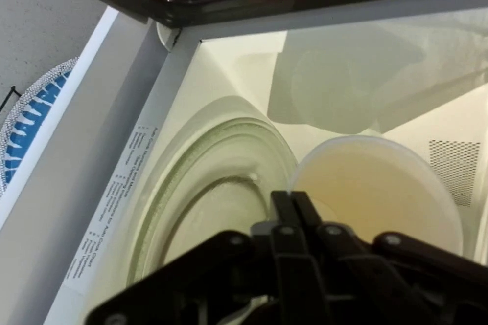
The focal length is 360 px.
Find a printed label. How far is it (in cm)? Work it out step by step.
Location: (125, 176)
Endpoints: (73, 289), (148, 126)
Size in the image = √((148 − 73)² + (289 − 126)²) = 179 px
Actual size ≈ 12.2 cm
Distance = focal length × actual size ÷ size in the image = 360 × 12.2 ÷ 179 = 24.5 cm
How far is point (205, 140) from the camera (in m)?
0.283
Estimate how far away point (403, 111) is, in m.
0.277
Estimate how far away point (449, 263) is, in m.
0.107
